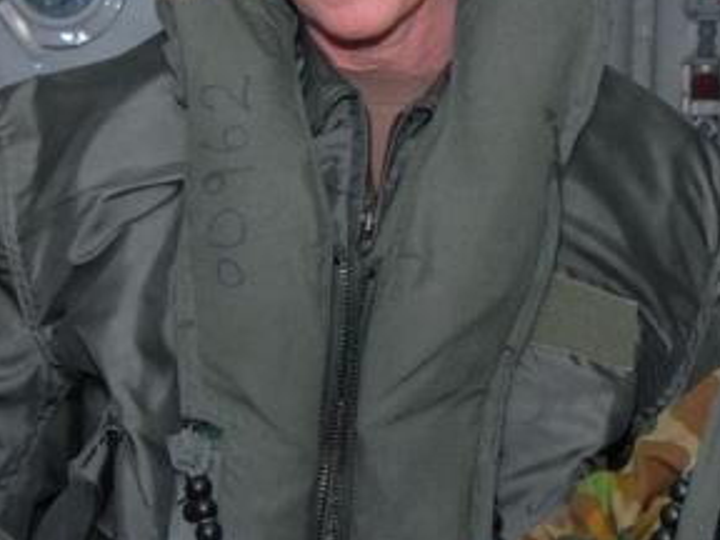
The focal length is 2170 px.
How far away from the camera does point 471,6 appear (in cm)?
231

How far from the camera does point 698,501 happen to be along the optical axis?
1549 millimetres

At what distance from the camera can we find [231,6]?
2.22 m

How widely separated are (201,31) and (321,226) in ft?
0.78

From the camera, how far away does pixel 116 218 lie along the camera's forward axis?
87.2 inches

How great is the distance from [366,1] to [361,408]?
41cm

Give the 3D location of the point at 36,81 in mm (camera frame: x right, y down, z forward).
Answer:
(-335, -197, 2312)

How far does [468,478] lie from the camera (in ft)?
7.17

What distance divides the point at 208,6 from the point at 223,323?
33 centimetres

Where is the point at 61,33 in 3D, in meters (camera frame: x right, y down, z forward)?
(-0.65, -0.52, 4.83)

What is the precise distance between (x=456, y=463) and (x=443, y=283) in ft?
0.59

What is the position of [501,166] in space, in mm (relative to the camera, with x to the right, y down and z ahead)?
(144, -106, 2211)

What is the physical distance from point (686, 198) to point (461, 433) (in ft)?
1.29

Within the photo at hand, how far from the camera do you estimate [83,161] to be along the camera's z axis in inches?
87.4

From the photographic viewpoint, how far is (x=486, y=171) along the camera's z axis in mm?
2203

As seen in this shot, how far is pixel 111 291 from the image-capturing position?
220 cm

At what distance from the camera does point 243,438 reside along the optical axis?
6.92ft

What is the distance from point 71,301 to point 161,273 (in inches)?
3.6
